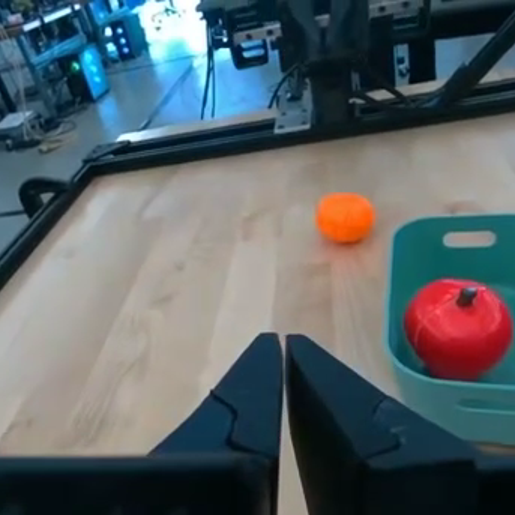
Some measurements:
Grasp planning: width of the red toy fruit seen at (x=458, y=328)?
54 mm
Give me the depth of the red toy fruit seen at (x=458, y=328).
260 mm
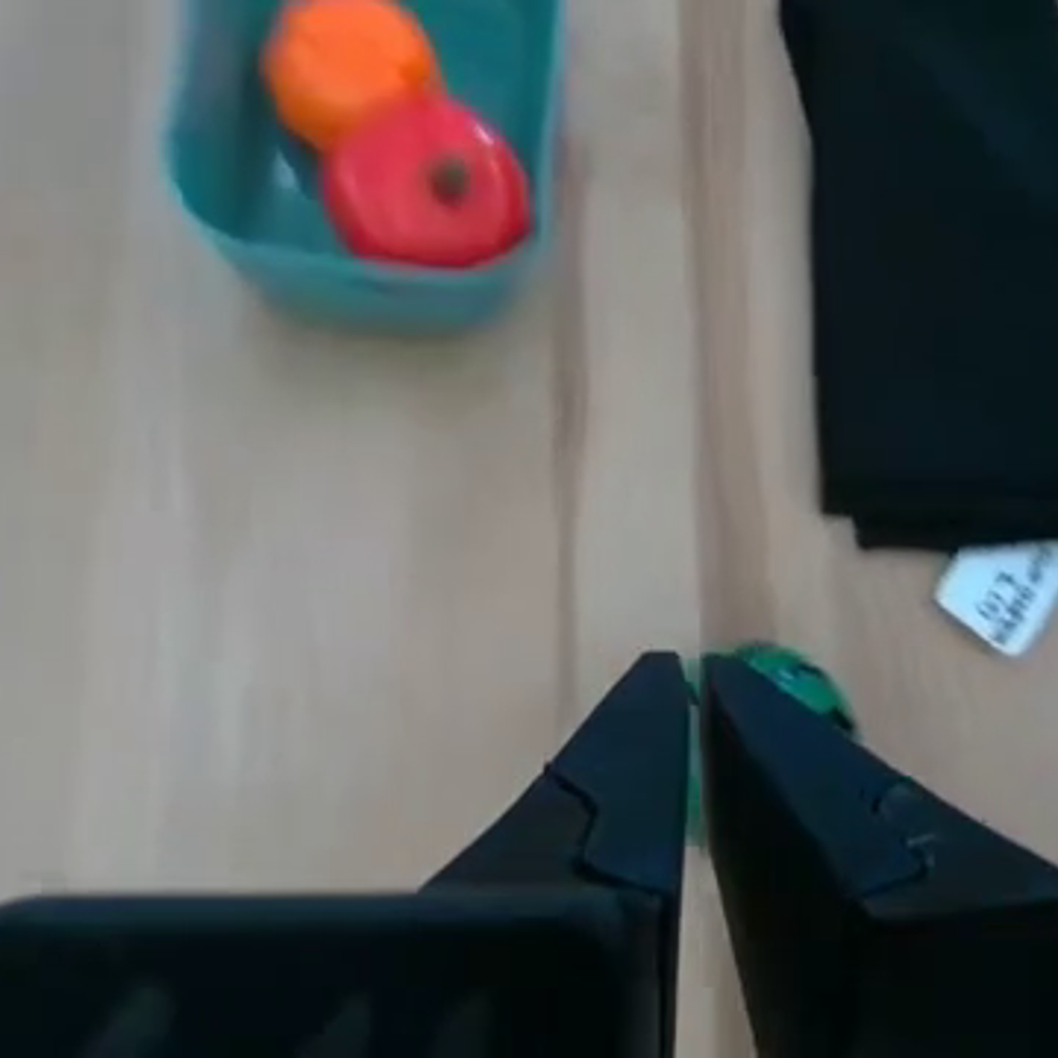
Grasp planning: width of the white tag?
38 mm
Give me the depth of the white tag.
324 mm
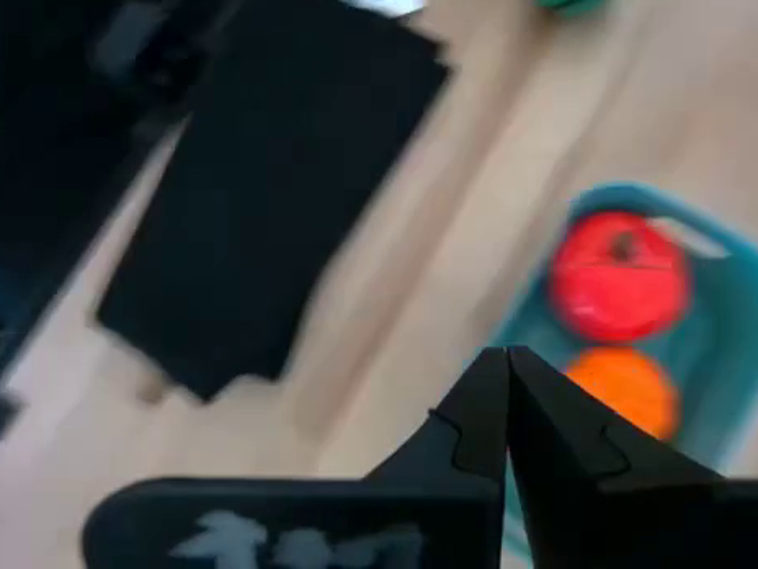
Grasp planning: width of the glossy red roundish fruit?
63 mm
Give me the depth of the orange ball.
254 mm
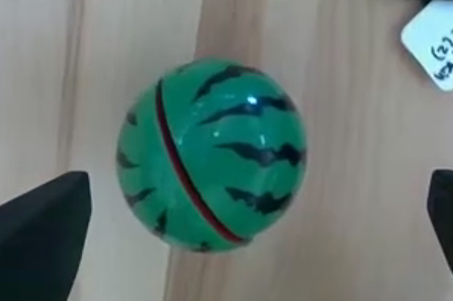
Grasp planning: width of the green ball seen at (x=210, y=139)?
58 mm
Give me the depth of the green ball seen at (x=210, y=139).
136 mm
